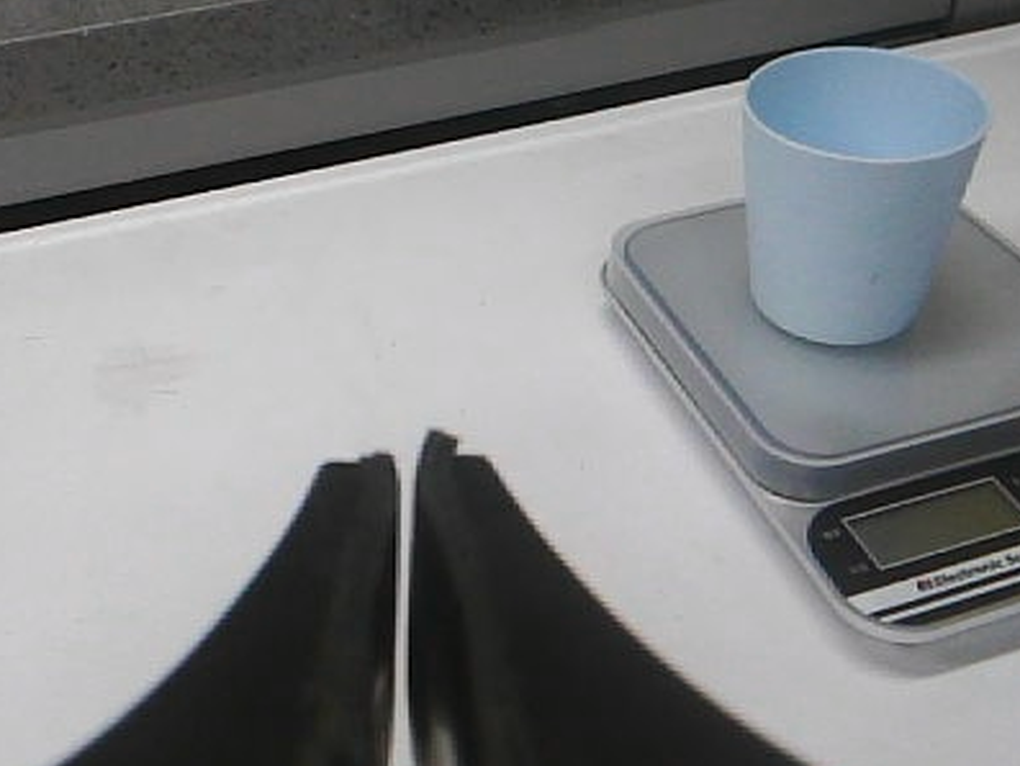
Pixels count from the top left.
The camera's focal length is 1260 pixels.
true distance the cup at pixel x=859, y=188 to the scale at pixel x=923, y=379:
8 centimeters
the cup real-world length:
10 centimeters
